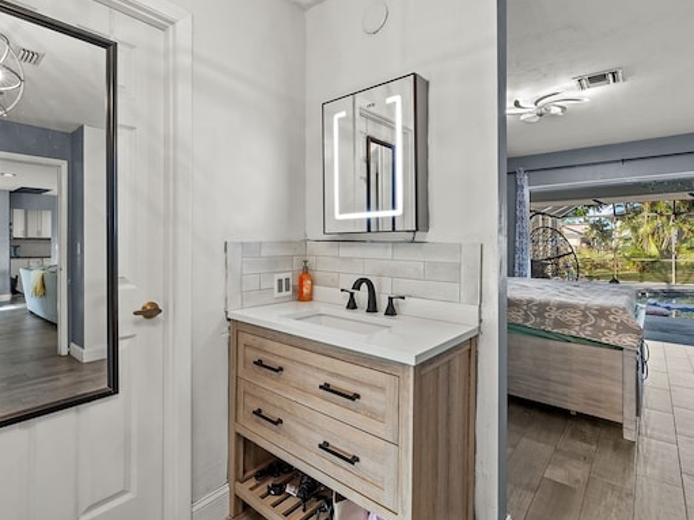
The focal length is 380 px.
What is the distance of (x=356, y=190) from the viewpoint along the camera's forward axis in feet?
6.24

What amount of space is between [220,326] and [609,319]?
253 centimetres

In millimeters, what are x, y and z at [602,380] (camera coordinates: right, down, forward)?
(1767, 836, 2678)

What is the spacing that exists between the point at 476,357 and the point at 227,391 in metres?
1.16

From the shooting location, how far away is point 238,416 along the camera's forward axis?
1.79 m

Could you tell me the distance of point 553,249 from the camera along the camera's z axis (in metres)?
6.79

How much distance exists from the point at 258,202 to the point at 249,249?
0.82ft

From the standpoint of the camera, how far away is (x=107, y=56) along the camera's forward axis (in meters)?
1.44

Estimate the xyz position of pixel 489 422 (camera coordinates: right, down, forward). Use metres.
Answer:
(0.58, 0.66, 1.56)

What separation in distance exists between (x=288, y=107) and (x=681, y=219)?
6.84m

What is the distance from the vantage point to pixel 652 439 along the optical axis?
2.60m

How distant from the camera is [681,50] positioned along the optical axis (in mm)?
2779

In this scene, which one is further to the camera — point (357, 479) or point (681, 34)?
point (681, 34)

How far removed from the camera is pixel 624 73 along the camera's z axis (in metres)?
3.15

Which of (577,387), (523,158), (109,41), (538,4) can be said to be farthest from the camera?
(523,158)

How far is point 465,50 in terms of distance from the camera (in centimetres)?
159

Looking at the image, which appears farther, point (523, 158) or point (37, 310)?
point (523, 158)

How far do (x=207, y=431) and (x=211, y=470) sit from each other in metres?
0.19

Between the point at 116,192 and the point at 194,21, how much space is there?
86cm

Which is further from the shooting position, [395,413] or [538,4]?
[538,4]

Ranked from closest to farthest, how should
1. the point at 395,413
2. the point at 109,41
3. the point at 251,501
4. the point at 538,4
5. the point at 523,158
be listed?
the point at 395,413 < the point at 109,41 < the point at 251,501 < the point at 538,4 < the point at 523,158

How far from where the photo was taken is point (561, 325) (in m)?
2.84

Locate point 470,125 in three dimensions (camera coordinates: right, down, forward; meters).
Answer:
(0.52, -0.57, 1.59)
